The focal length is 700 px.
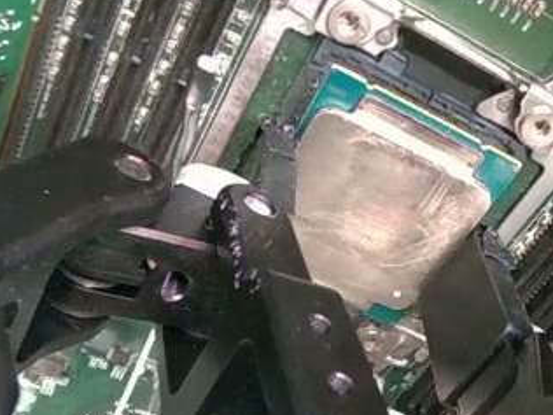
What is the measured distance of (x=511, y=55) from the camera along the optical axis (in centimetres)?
14.2

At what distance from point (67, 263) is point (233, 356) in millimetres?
28

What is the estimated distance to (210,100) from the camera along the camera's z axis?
152 mm

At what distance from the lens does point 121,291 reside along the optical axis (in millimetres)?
105

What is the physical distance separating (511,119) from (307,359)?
3.57 inches

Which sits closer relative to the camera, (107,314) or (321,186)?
(107,314)

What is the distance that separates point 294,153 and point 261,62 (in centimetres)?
2.2

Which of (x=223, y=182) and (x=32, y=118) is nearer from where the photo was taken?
(x=223, y=182)

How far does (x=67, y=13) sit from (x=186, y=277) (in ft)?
0.220

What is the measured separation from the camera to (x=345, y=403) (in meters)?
0.074

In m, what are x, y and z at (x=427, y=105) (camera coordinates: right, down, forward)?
(0.031, -0.021, 0.143)

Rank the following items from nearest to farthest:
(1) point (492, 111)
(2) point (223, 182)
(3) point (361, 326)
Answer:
(2) point (223, 182) < (1) point (492, 111) < (3) point (361, 326)

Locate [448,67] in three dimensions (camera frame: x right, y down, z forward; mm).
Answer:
(36, -29, 144)

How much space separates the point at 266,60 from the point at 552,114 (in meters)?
0.060

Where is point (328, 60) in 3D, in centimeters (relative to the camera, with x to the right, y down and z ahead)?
(1.1, -3.0, 14.2)

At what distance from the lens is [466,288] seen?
0.139 m

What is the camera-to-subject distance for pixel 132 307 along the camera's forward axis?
104 mm

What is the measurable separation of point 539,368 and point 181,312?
58mm

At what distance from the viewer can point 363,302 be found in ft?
0.521

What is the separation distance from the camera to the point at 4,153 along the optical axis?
160mm

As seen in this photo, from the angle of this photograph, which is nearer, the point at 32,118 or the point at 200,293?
the point at 200,293

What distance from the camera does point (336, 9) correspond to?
0.441 feet

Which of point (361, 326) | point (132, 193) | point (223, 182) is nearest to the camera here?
point (132, 193)
